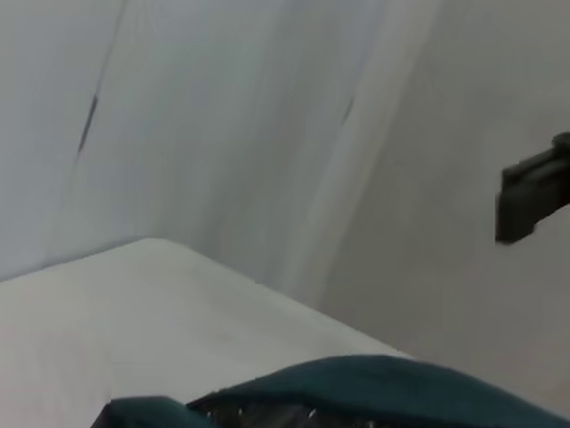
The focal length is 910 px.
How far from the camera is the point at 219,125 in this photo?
0.936m

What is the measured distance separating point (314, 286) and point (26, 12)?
1283 mm

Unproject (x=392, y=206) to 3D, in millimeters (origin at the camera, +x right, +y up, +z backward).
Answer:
(209, 15, -1827)

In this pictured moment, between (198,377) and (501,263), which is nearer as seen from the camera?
(198,377)

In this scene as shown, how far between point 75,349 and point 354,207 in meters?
1.253

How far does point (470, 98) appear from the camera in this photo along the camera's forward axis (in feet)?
5.749

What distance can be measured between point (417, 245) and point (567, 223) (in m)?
0.272

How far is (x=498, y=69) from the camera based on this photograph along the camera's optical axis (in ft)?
5.673

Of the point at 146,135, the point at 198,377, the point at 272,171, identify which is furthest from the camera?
the point at 272,171

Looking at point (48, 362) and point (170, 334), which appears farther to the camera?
point (170, 334)

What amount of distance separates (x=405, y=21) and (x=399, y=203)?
422 millimetres

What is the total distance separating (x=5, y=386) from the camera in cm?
53.6

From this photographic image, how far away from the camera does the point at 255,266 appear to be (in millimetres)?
1316

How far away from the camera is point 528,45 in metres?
1.707

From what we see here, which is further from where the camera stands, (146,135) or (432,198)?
(432,198)

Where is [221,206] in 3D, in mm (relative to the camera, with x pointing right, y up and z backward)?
(-73, 9, -1053)

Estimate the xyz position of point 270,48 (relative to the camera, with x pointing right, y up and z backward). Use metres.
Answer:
(-0.015, 0.176, -0.975)

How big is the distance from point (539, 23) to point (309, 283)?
2.040ft

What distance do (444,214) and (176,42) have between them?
3.654ft

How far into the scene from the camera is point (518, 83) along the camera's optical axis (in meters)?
1.720

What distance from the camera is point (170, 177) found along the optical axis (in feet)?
2.865

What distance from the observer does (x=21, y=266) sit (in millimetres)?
681

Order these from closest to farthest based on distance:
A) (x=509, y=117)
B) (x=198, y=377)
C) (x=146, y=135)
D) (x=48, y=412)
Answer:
(x=48, y=412) → (x=198, y=377) → (x=146, y=135) → (x=509, y=117)
